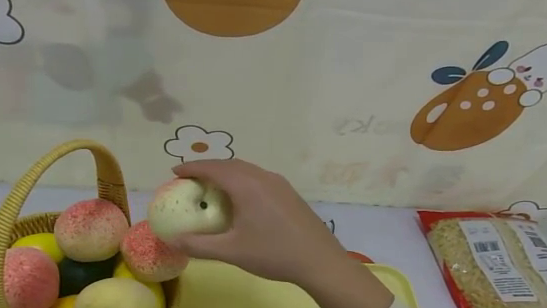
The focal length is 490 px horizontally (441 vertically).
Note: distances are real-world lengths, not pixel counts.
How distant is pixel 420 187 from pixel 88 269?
0.487 m

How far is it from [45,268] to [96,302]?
6.4cm

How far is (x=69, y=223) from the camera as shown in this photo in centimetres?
48.1

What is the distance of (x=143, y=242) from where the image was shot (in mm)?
469

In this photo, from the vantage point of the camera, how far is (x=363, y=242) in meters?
0.713

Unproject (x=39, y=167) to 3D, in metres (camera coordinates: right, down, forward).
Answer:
(-0.182, 0.011, 0.366)

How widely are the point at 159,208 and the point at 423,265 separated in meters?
0.444

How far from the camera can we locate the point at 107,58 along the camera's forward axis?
517 millimetres

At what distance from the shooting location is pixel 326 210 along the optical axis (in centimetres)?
74.5

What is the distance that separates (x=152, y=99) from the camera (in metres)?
0.567

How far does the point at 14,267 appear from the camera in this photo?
408 mm

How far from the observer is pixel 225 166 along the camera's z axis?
39.6 centimetres

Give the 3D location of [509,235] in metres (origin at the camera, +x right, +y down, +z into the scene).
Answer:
(0.324, 0.128, 0.716)

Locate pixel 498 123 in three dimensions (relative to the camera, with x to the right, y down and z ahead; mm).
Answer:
(274, -39, 656)

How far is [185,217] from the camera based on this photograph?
1.292 feet
